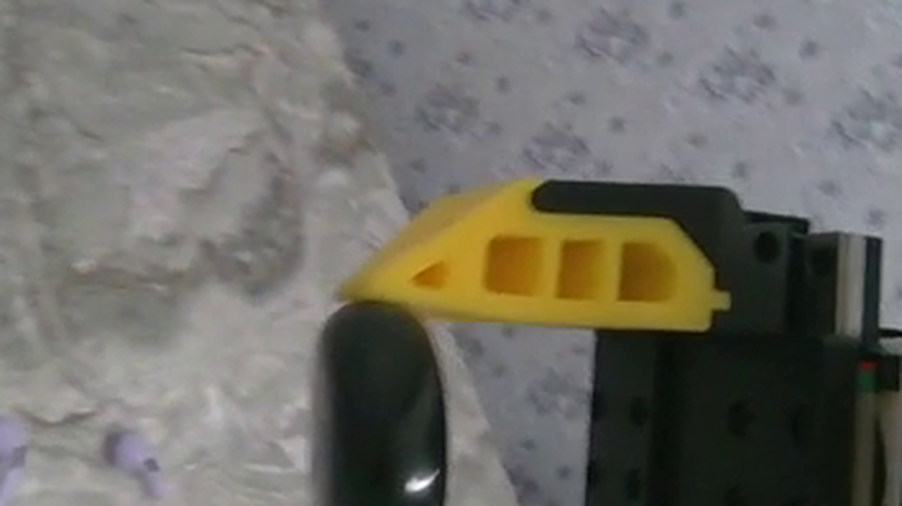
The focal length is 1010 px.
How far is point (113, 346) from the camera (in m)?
0.424
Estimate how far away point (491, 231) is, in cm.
17.8
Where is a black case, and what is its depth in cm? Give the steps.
Location: (379, 435)
Opposite edges: (315, 439), (445, 439)
Span in the image = 445 − 315 = 130 px
Physical span ≈ 2.1 cm
Depth = focal length × physical span ÷ span in the image = 1010 × 2.1 ÷ 130 = 16.3 cm
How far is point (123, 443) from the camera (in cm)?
40.7
